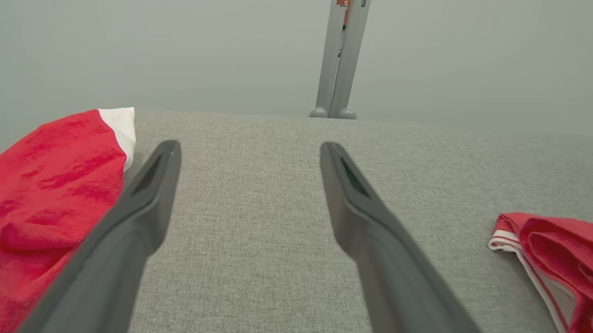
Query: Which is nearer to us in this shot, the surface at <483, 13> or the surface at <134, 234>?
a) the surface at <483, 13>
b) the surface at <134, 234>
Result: b
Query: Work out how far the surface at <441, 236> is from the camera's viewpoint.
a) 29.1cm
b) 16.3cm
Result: a
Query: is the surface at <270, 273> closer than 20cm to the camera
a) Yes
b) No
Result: b
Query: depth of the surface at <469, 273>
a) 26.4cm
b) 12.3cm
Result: a
